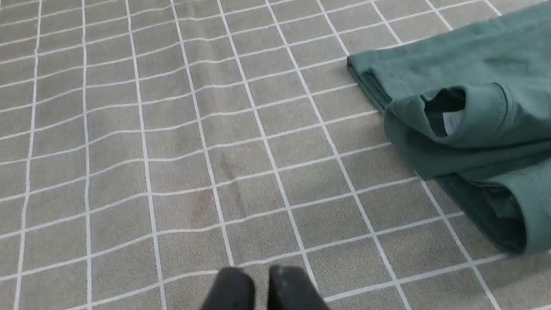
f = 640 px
Query: Along the camera's optical axis, how much farther is the spot at (446, 170) than the spot at (530, 308)?
Result: 6.1 cm
Query: Which is further into the scene, the spot at (413, 14) or the spot at (180, 172)?
Result: the spot at (413, 14)
Query: Between the spot at (530, 308) and the spot at (446, 170), how far is it?
Result: 10.3 cm
Query: What is the direct line distance between the spot at (413, 14) and the spot at (401, 14)?
Result: 1.2 cm
Query: what is distance of the spot at (360, 39) to the camera
Result: 58.7 cm
Query: Tell me how far into the scene the spot at (401, 14) sits, measured from the camera.
Result: 61.0 cm
